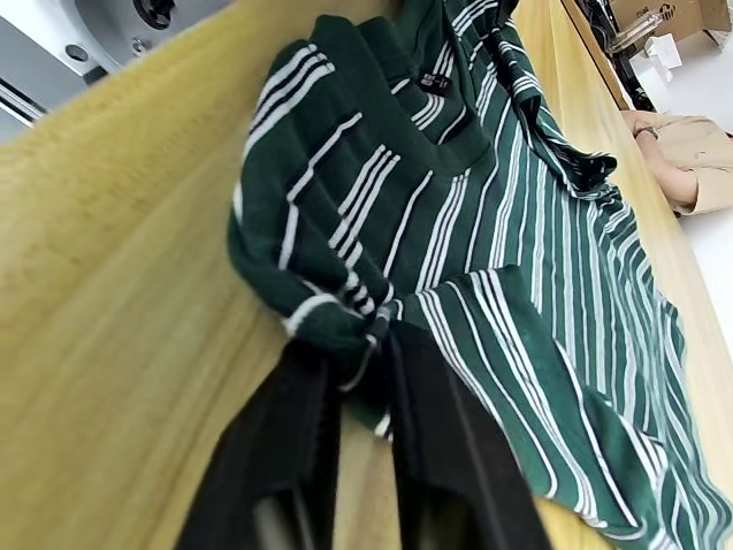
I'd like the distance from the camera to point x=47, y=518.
Approximately 55 mm.
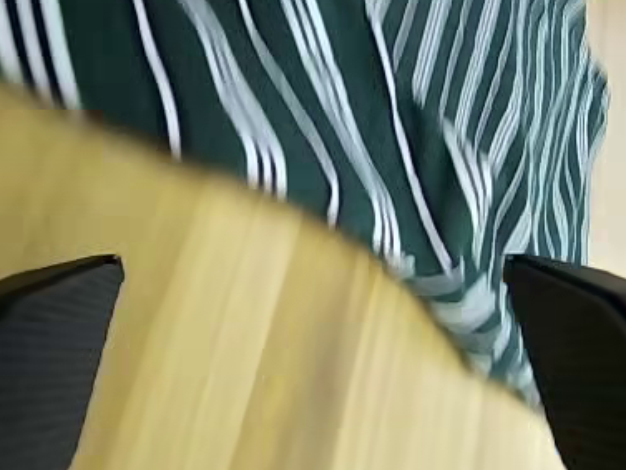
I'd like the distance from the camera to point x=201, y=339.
Approximately 139 mm.
